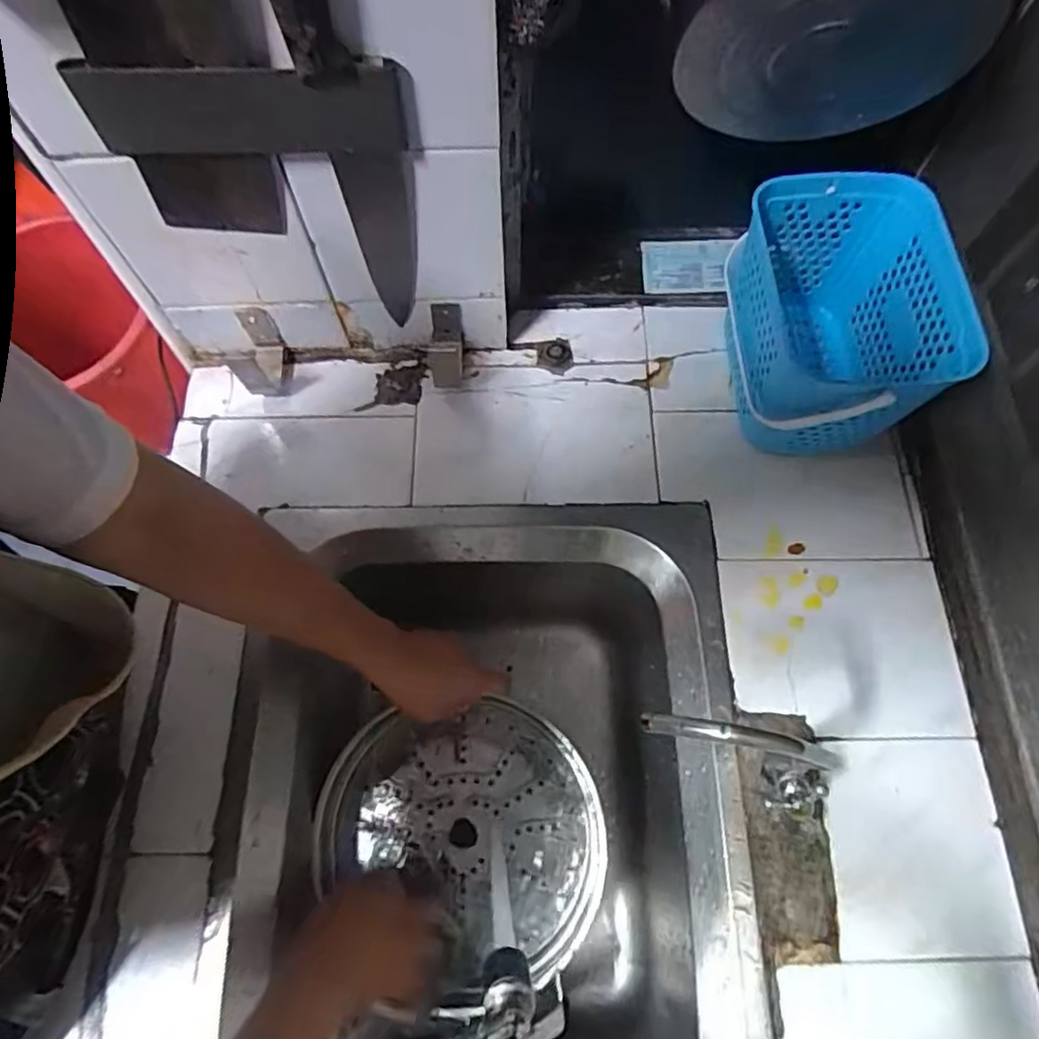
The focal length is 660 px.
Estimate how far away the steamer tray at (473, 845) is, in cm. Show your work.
Opposite edges: (481, 701), (481, 999)
Real span ~ 25.4 cm
Span in the image = 999 - 701 = 298 px
Distance from the camera = focal length * real span / span in the image = 660 * 25.4 / 298 = 56.3 cm
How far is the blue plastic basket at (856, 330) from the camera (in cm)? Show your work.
Opposite edges: (852, 172), (852, 447)
Real span ~ 23.7 cm
Span in the image = 447 - 172 = 275 px
Distance from the camera = focal length * real span / span in the image = 660 * 23.7 / 275 = 56.9 cm
